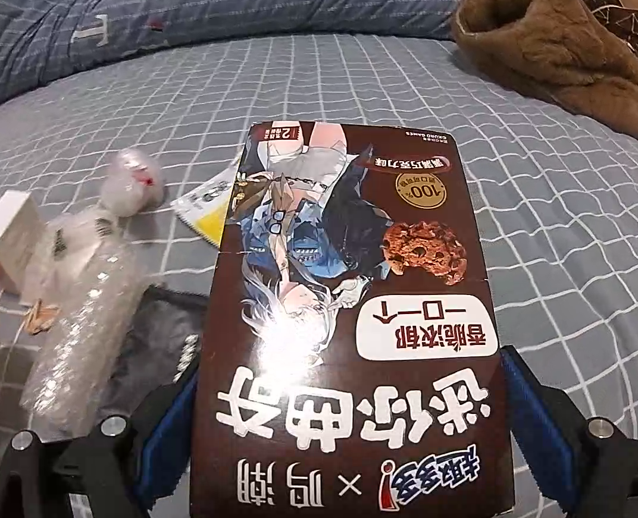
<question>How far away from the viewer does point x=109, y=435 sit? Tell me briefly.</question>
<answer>It's about 6.7 cm away.</answer>
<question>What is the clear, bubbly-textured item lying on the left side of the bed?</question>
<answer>A piece of bubble wrap</answer>
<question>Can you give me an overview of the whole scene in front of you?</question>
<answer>You are looking at a bed or similar soft surface covered in grey fabric with a white grid pattern, with a brown snack box between your gripper's jaws. On the left are several small items, including bubble wrap, a dark packet and a white box. A fuzzy brown item sits in the upper right corner, and darker blue-grey fabric runs along the back.</answer>
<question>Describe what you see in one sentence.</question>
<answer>A brown box of cookies with an anime-style character on it is upside down between two blue-padded gripper jaws, above a grey checked bedspread.</answer>
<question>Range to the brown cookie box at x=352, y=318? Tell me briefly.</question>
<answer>Close to 10.3 cm.</answer>
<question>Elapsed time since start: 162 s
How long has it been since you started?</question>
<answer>162 seconds</answer>
